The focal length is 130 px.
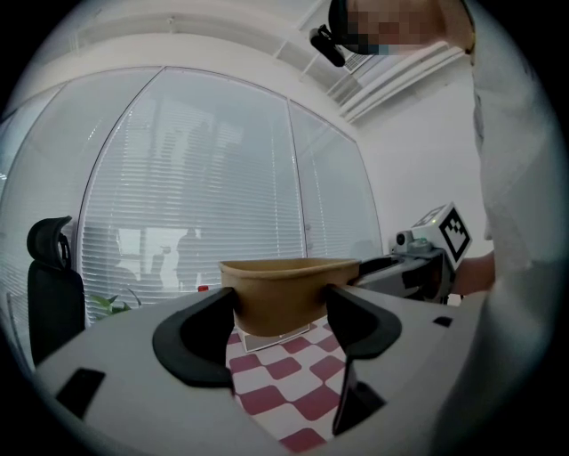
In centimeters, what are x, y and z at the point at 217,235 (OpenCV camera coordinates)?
(-26.8, 4.0, 51.9)

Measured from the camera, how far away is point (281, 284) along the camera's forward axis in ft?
0.253

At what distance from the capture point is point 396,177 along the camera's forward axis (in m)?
1.278

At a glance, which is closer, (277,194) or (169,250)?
(169,250)

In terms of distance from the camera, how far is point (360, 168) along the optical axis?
1.349 meters

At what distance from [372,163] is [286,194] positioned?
1550 millimetres

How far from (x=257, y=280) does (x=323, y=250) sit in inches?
30.95

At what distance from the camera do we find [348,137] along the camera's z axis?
138.2cm

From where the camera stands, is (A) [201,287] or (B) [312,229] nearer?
(A) [201,287]

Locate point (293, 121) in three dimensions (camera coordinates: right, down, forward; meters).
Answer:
(0.090, -0.840, 0.921)

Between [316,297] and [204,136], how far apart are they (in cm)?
79.7

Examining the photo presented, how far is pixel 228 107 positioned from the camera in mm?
642

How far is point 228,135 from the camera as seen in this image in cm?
61.9

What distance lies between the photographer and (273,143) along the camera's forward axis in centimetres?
76.8

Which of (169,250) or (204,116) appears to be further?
(204,116)

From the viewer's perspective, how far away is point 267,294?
0.075 m

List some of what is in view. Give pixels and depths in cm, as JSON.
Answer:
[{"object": "brown bowl", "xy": [279, 299], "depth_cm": 7.7}]

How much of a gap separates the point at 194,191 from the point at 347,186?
114.2 centimetres
